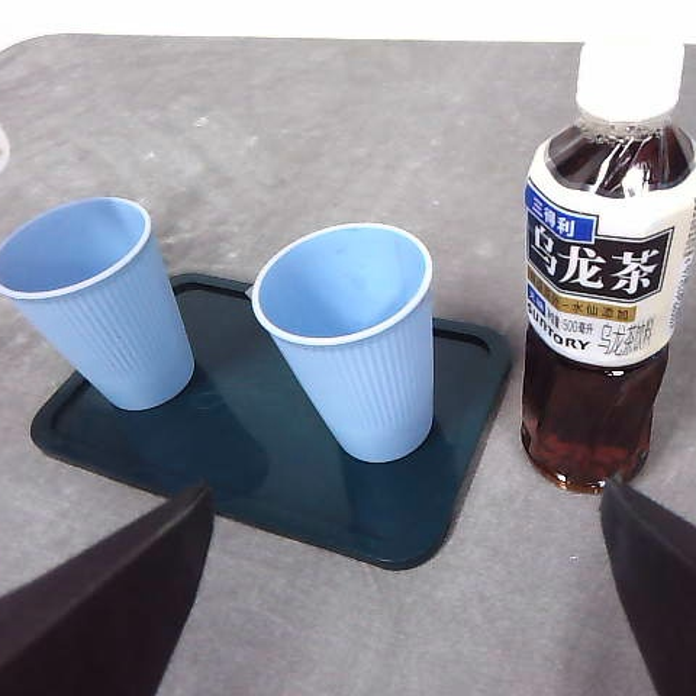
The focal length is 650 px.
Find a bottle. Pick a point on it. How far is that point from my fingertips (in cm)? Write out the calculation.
Where the fingertips would meet: pixel (411, 503), depth ~ 12.3 cm
Bottle: pixel (618, 181), depth ~ 20.5 cm
Ahead = object depth - fingertip depth = 20.5 - 12.3 = 8.2 cm
Right of the fingertips ~ 6.5 cm
Down from the fingertips ~ -8.1 cm
Total distance = sqrt(ahead**2 + right**2 + down**2) = sqrt(8.2**2 + 6.5**2 + (-8.1)**2) = 13.2 cm
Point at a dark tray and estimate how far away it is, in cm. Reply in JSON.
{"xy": [241, 431], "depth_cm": 37.3}
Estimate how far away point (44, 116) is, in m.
0.695
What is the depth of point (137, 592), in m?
0.093
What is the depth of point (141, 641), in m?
0.096
